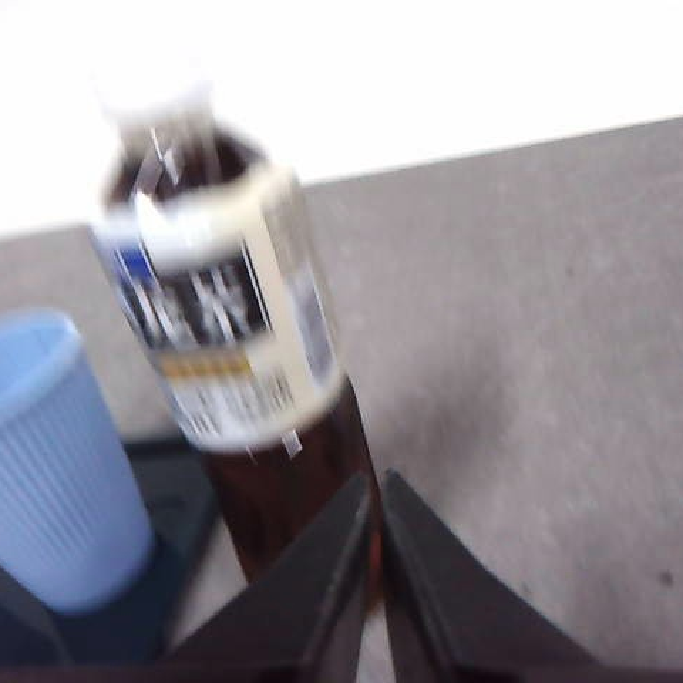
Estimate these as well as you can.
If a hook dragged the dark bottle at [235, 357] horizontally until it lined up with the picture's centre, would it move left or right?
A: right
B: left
A
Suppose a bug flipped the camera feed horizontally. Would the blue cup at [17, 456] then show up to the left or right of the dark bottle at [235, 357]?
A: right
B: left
A
